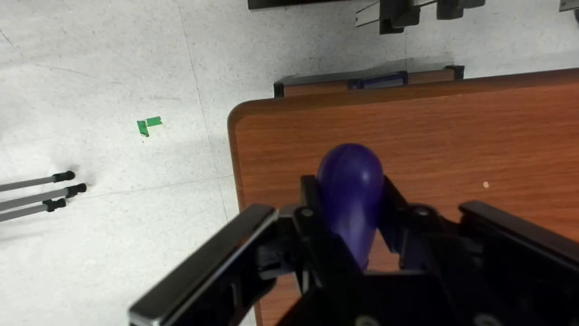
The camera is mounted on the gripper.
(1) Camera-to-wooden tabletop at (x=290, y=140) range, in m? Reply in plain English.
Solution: In this image, the depth of the wooden tabletop at (x=290, y=140) is roughly 0.243 m.
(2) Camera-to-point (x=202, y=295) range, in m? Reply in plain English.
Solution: In this image, the depth of point (x=202, y=295) is roughly 0.085 m.
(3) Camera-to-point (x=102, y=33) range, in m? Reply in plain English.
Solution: In this image, the depth of point (x=102, y=33) is roughly 0.934 m.
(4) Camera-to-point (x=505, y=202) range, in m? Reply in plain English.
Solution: In this image, the depth of point (x=505, y=202) is roughly 0.261 m.
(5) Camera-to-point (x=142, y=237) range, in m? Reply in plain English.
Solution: In this image, the depth of point (x=142, y=237) is roughly 1.140 m.
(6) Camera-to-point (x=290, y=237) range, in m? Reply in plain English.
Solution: In this image, the depth of point (x=290, y=237) is roughly 0.118 m.
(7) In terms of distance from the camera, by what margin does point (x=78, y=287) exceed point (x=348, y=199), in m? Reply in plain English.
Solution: Subtracting the depth of point (x=348, y=199) from that of point (x=78, y=287) gives 1.045 m.
